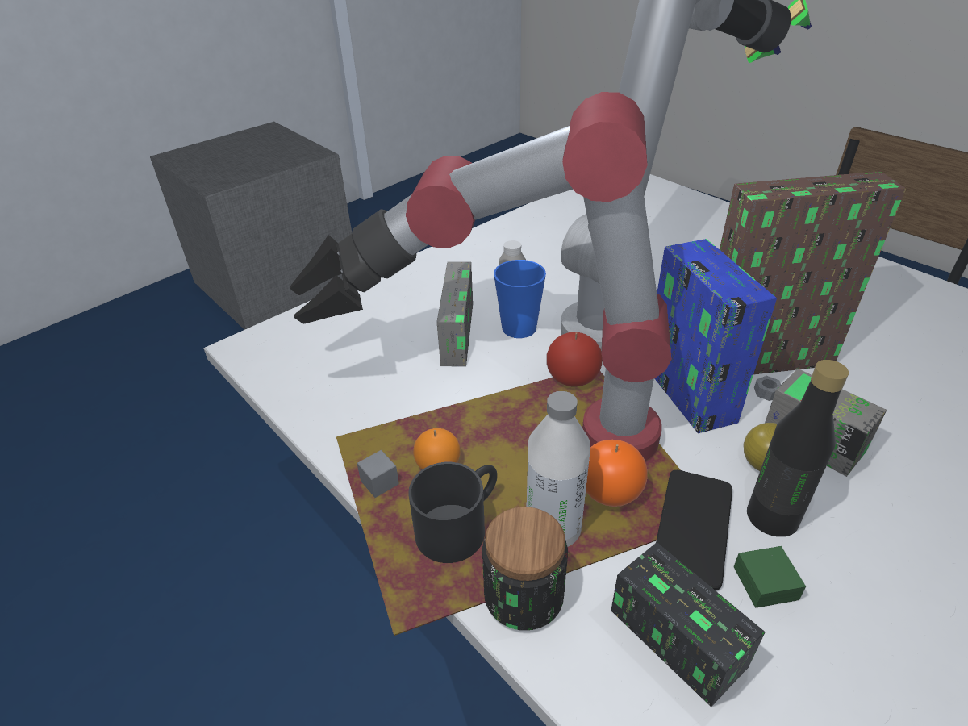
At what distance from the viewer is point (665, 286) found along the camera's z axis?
909 millimetres

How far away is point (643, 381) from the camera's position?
77.7 centimetres

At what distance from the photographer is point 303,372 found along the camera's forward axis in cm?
102.9

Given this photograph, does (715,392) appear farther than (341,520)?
No

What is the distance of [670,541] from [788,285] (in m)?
0.394

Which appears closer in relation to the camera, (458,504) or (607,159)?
(607,159)

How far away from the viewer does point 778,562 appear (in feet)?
2.359

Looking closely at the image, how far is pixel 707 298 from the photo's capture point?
0.817 m

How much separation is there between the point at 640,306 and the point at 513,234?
66.4 cm

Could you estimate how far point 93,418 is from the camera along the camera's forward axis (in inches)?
89.96

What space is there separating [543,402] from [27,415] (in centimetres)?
215.0

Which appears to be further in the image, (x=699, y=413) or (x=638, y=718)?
(x=699, y=413)

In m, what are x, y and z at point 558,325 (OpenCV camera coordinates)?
(0.125, -0.063, 1.108)

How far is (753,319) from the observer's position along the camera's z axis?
2.619 feet

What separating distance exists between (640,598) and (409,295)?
0.705m

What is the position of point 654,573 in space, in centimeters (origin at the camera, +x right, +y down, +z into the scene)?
(17.1, 21.1, 66.3)

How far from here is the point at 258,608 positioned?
1.715 m
